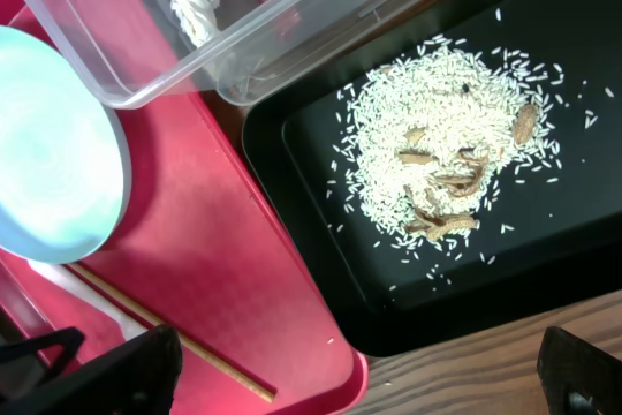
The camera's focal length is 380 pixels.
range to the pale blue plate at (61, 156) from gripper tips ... 13 inches
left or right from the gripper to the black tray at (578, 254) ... right
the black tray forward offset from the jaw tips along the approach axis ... 6 inches
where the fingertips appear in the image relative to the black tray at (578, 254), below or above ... below
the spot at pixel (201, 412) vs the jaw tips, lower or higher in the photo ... lower
